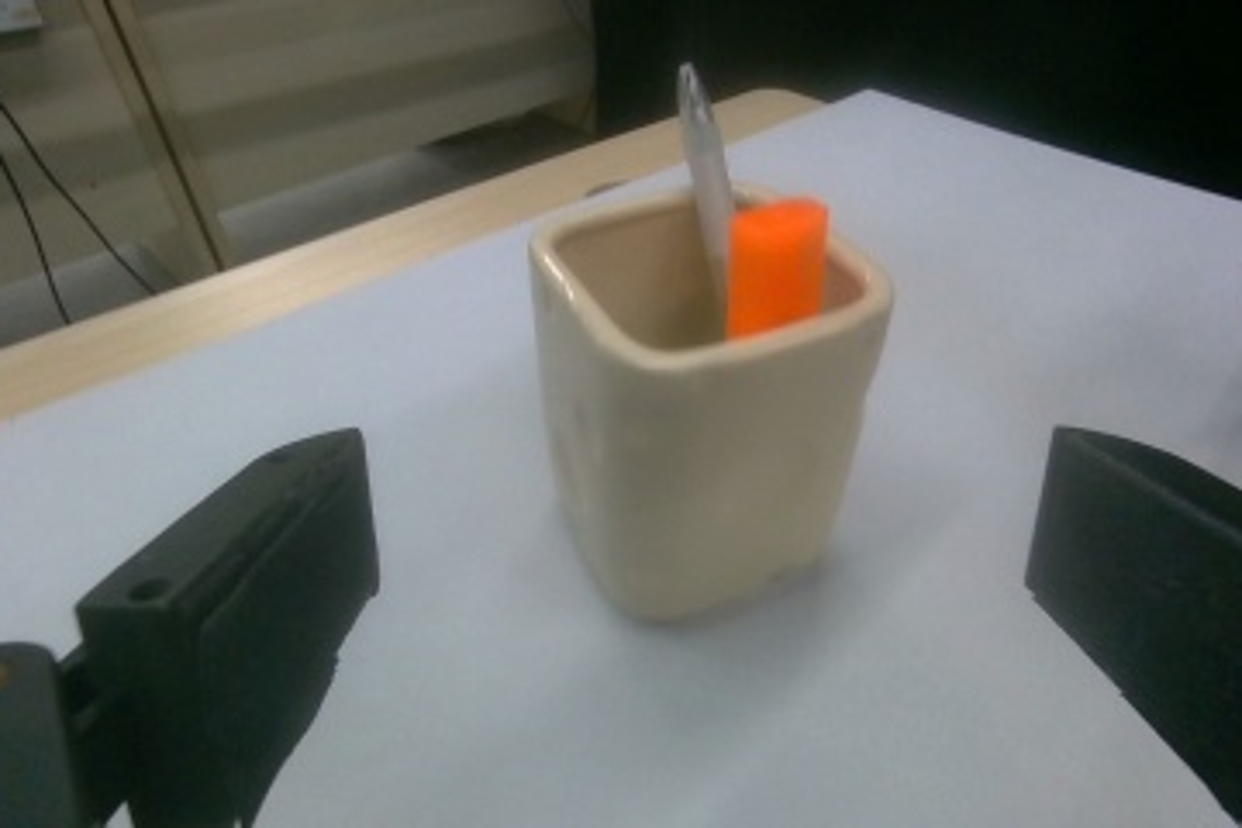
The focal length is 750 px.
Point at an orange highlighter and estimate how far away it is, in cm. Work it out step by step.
Pixel: (777, 232)
Endpoints: (728, 265), (821, 269)
Size in pixels = √((821 - 728)² + (269 - 265)²) = 93 px
Physical size ≈ 2.2 cm
Distance = focal length · physical size / size in pixels = 750 · 2.2 / 93 = 17.7 cm
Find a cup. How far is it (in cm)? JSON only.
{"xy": [702, 422], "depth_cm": 17.8}
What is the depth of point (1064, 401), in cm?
32.0
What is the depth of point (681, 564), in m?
0.215
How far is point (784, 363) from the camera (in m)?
0.174
